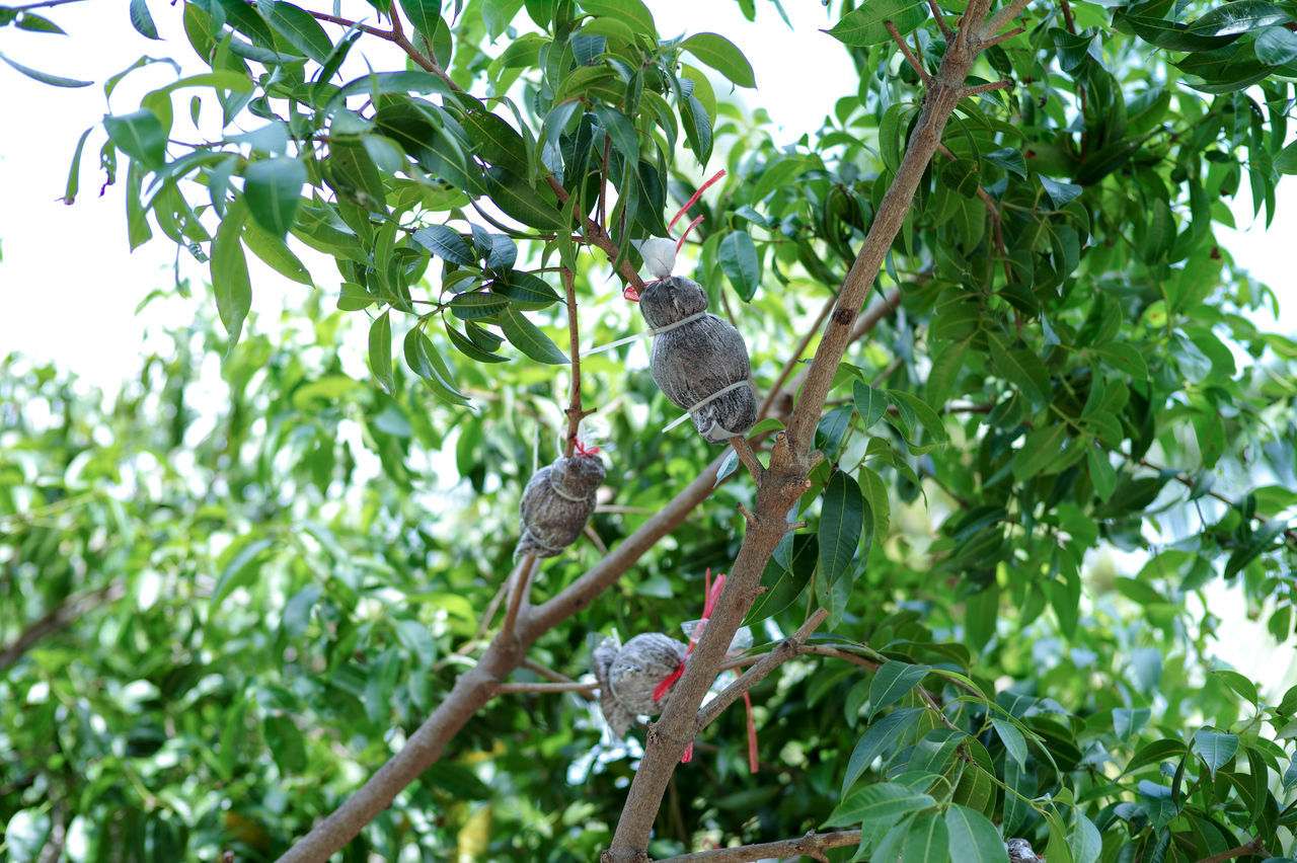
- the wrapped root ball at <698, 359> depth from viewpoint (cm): 80
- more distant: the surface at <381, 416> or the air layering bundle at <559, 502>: surface at <381, 416>
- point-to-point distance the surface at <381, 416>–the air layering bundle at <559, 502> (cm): 44
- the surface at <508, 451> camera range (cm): 140
